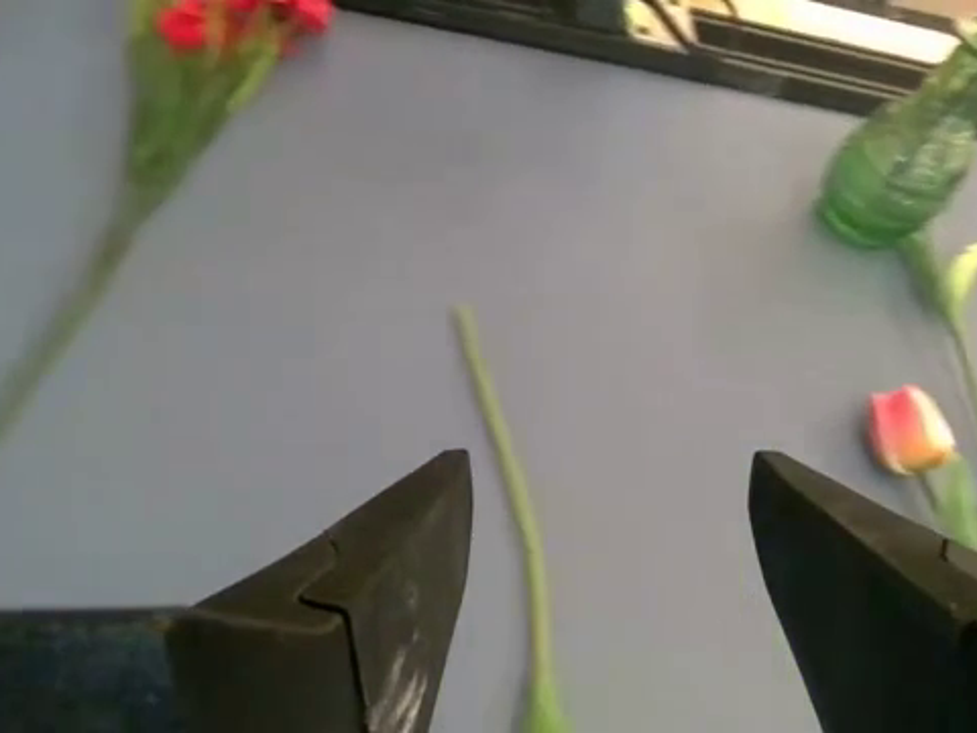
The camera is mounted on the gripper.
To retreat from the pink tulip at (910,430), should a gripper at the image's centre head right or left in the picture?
Left.
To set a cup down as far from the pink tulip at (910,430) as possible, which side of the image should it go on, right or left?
Left.
